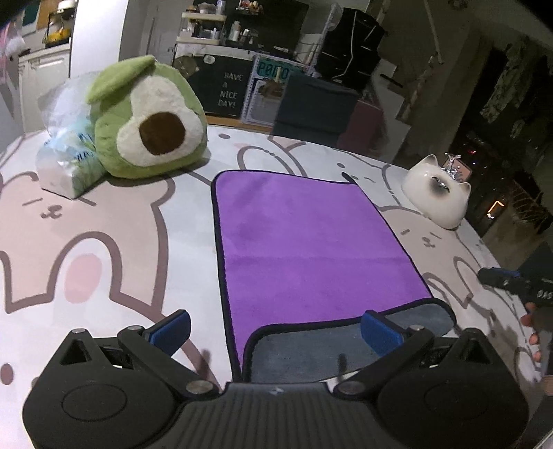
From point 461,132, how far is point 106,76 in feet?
10.692

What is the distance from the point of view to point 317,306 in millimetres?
262

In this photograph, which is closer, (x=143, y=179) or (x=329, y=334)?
(x=329, y=334)

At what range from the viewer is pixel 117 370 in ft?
0.194

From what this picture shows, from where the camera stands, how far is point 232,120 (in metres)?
1.865

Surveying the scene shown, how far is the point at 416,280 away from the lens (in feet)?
1.116

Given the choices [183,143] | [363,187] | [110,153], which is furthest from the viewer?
[363,187]

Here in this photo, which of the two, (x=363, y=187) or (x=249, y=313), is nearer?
(x=249, y=313)

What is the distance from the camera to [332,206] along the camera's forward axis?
0.404 meters

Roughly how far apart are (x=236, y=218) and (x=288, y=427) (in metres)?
0.286

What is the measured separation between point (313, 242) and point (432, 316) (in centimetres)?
18.7

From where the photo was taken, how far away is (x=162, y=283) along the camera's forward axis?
9.23 inches

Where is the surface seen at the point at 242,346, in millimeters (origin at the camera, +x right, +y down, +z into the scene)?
(-28, 81, 210)

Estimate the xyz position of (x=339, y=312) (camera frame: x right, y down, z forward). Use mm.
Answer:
(68, 64, 264)

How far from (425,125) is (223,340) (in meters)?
3.296

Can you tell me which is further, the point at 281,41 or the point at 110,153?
the point at 281,41

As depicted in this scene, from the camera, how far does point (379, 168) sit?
0.614 m

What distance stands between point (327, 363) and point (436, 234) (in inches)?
16.29

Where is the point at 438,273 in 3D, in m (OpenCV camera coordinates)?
(0.280, 0.036, 0.380)

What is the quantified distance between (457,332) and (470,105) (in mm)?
3107

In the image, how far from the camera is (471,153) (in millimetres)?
2102

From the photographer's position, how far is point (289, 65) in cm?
158.7

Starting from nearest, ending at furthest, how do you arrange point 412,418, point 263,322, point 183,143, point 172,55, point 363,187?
point 412,418 → point 263,322 → point 183,143 → point 363,187 → point 172,55
